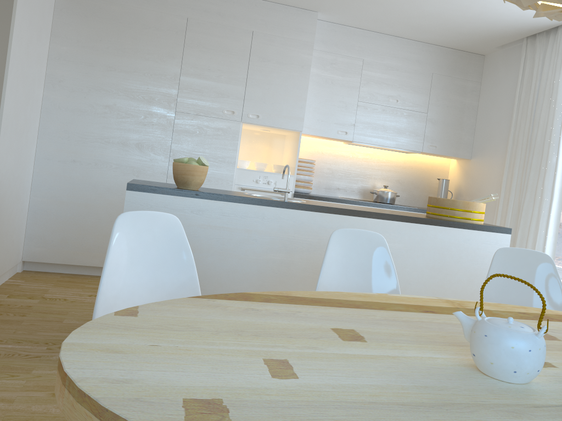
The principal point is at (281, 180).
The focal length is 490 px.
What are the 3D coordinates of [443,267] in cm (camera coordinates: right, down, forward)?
(101, 55, 304)

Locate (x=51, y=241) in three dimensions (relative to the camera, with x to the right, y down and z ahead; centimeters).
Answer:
(-196, 53, 416)

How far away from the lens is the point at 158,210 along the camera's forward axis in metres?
2.61

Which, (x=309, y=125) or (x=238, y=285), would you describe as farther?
(x=309, y=125)

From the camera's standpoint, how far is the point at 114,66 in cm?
423

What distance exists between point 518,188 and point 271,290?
286 cm

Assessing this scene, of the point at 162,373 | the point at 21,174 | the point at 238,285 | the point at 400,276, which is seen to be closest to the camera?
the point at 162,373

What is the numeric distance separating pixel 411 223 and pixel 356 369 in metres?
2.12

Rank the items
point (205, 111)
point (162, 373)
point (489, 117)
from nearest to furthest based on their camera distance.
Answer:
point (162, 373)
point (205, 111)
point (489, 117)

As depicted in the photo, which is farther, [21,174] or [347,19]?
[347,19]

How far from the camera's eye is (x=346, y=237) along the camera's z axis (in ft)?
6.99

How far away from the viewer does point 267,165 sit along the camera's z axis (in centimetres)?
518

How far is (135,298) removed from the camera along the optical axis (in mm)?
1682

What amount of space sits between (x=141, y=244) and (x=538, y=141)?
12.5 feet

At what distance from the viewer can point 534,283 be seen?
224cm

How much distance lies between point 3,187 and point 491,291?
10.3ft

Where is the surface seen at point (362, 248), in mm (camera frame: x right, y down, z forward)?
(360, 304, 2144)

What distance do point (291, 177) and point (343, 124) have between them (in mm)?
825

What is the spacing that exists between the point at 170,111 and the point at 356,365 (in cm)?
370

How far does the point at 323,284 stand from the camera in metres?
2.04

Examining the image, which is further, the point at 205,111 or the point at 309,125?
the point at 309,125

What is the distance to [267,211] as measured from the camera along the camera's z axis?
2.75 metres

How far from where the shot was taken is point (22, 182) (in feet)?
12.6
